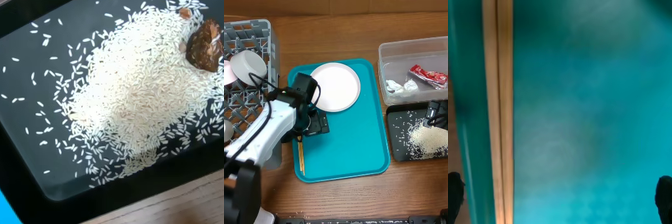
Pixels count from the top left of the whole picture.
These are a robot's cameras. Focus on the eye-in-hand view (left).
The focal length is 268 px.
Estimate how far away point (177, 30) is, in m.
0.225
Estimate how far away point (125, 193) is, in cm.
25.1
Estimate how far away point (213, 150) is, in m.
0.249
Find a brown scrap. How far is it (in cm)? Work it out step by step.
Pixel: (204, 44)
Edge pixels: (198, 68), (215, 21)
Apparent span = sqrt((215 - 198)^2 + (68 - 21)^2) = 50 px
Physical span: about 4.0 cm
Distance from the camera = focal length * physical span / apparent span = 268 * 4.0 / 50 = 21.4 cm
